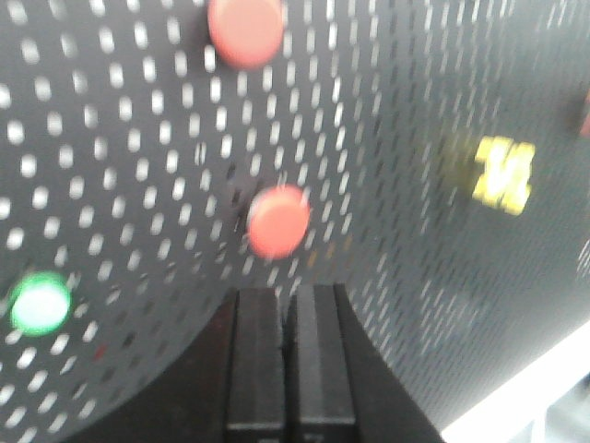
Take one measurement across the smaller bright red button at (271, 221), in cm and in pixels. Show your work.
Actual size ~ 3.8 cm
Edge pixels: (246, 221), (309, 221)
Size in the image = 309 - 246 = 63 px
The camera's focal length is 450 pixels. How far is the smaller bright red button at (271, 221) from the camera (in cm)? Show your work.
Distance = focal length * actual size / size in the image = 450 * 3.8 / 63 = 27.1 cm
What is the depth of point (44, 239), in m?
0.217
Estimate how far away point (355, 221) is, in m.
0.323
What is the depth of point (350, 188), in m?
0.311
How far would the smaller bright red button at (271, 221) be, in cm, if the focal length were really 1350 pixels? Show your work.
Distance = focal length * actual size / size in the image = 1350 * 3.8 / 63 = 81.4 cm
